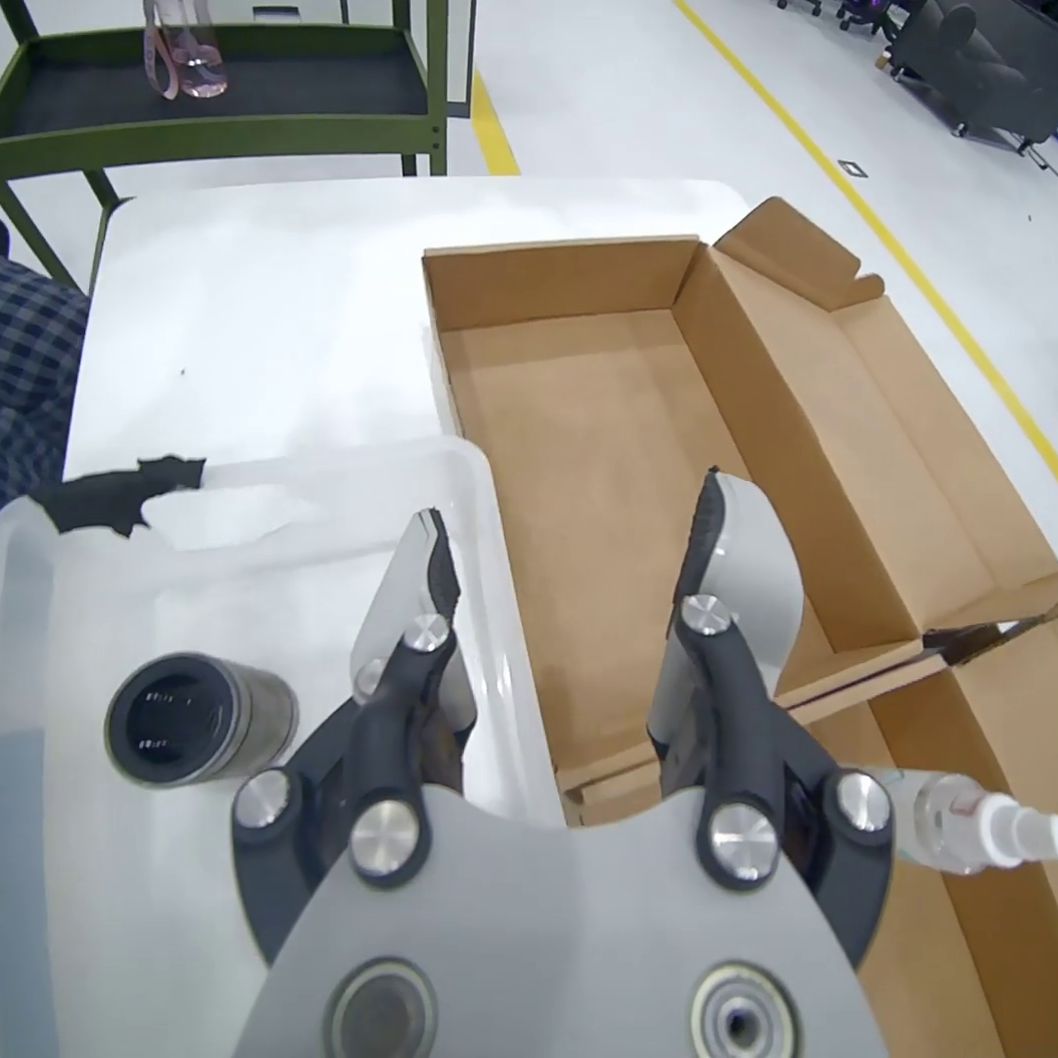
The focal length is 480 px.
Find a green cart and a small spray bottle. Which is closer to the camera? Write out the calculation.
Green cart: at (228, 139), depth: about 65.2 cm
Small spray bottle: at (974, 812), depth: about 17.2 cm
Compare the depths: 17.2 < 65.2
Closer: small spray bottle
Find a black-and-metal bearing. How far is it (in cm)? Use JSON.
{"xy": [196, 718], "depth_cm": 18.9}
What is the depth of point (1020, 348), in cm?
165.9
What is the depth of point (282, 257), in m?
0.373
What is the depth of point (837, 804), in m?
0.065
